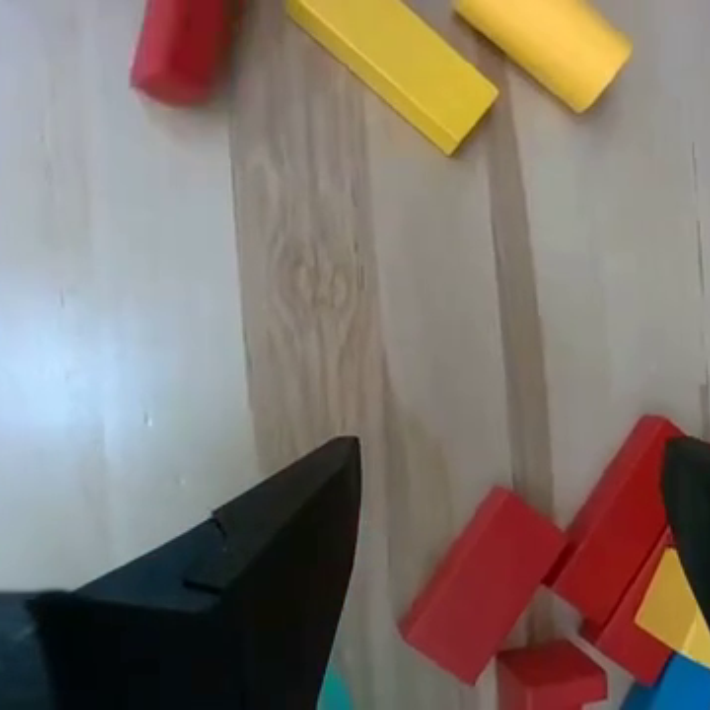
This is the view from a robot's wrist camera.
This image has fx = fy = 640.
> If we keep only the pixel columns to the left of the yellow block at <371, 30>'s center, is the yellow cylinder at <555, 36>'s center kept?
no
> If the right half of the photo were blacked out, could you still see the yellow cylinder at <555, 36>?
no
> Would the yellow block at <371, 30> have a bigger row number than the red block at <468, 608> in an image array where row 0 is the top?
no
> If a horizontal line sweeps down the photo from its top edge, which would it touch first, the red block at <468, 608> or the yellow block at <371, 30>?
the yellow block
